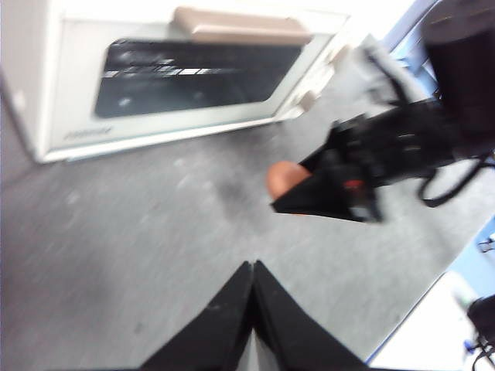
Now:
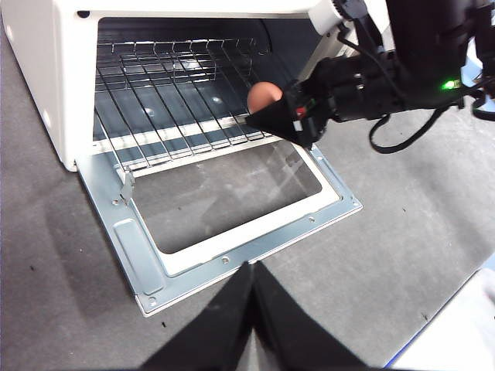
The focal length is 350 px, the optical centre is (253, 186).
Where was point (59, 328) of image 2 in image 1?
[25, 333]
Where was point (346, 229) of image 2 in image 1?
[324, 230]
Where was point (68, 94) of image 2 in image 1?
[45, 77]
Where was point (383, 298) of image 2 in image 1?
[358, 300]
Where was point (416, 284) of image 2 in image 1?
[388, 285]
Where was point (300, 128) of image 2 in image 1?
moved
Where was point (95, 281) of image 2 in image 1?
[65, 282]
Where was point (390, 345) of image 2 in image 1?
[366, 346]
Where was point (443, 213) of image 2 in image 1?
[412, 217]
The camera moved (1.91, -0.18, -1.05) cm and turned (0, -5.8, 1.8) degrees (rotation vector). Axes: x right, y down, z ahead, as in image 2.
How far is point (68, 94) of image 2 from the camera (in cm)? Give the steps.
Same point in image 1: (45, 77)
Lens distortion: small
Corrected for the turn = (45, 77) rotated by (0, 5.8, -1.8) degrees = (87, 88)
Shift in x = 87 − 68 = 19 px
Pixels from centre = 87 − 253 = -166 px
Depth = (focal length × move right − pixels from centre × move ahead) ÷ shift = (350 × 1.91 − (-166) × (-1.05)) ÷ 19 = (668.5 − 174.3) ÷ 19 = 494.2 ÷ 19 = 26.0 cm
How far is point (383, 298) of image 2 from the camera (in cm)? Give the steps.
Same point in image 1: (358, 300)
Lens distortion: small
Corrected for the turn = (358, 300) rotated by (0, 5.8, -1.8) degrees = (402, 300)
Shift in x = 402 − 383 = 19 px
Pixels from centre = 402 − 253 = 149 px
Depth = (focal length × move right − pixels from centre × move ahead) ÷ shift = (350 × 1.91 − 149 × (-1.05)) ÷ 19 = (668.5 − (-156.45)) ÷ 19 = 824.95 ÷ 19 = 43.4 cm
